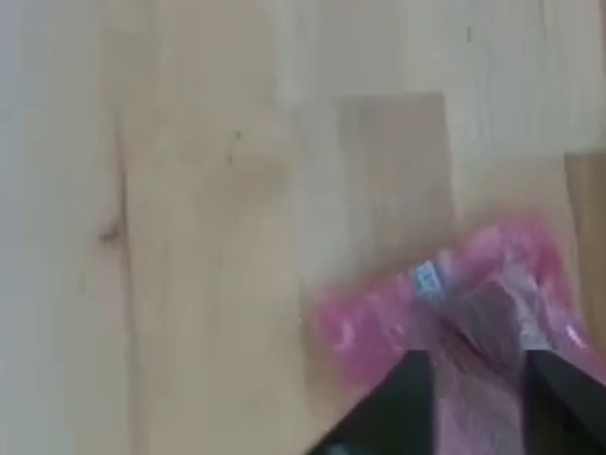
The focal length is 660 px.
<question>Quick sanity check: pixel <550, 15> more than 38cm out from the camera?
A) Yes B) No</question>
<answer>B</answer>
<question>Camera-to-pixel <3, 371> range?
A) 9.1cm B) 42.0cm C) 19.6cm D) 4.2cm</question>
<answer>C</answer>
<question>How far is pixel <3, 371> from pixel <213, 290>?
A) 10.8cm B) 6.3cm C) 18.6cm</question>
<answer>B</answer>
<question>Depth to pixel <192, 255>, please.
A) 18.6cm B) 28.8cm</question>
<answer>A</answer>
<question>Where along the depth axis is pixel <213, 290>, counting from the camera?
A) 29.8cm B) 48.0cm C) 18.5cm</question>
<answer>C</answer>
